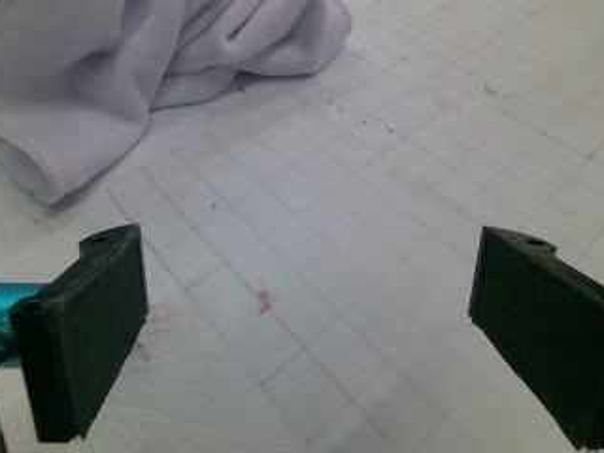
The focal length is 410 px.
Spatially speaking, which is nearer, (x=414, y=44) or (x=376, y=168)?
(x=376, y=168)

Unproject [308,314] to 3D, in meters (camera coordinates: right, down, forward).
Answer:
(0.002, 0.034, 0.159)

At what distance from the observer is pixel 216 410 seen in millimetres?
135

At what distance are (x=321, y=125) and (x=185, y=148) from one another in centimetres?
7.5

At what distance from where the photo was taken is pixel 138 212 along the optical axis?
18.3 cm

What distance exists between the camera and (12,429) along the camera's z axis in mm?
126

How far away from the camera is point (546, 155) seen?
22.2 cm

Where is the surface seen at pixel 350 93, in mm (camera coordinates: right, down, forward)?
(28, -79, 245)

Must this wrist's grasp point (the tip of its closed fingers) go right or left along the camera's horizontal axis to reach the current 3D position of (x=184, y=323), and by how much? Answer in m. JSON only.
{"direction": "left", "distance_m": 0.045}

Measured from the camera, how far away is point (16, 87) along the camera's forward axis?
0.539 feet

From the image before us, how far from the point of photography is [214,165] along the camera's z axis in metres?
0.204

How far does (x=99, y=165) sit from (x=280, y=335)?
0.119 m

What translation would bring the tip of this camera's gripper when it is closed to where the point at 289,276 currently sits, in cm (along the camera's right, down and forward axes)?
(-0.5, 1.3, 5.5)

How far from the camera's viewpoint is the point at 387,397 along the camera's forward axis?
0.143 metres

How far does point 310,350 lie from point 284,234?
0.053 m

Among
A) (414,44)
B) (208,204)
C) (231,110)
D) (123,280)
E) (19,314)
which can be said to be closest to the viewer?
(19,314)

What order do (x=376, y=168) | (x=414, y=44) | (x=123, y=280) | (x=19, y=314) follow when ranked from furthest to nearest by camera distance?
(x=414, y=44) → (x=376, y=168) → (x=123, y=280) → (x=19, y=314)

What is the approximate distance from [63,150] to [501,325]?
179mm

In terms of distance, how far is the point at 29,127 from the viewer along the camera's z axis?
0.551 feet

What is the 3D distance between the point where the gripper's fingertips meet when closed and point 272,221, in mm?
73

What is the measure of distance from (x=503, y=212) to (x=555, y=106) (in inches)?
3.82

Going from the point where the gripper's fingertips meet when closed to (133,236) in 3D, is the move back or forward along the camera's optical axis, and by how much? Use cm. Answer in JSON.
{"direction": "back", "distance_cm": 2.1}

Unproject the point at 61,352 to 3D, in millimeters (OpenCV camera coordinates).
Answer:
(-39, 20, 62)

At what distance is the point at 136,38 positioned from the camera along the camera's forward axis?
0.638ft

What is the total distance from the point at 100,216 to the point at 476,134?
0.647 feet

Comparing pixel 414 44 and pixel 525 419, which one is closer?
pixel 525 419
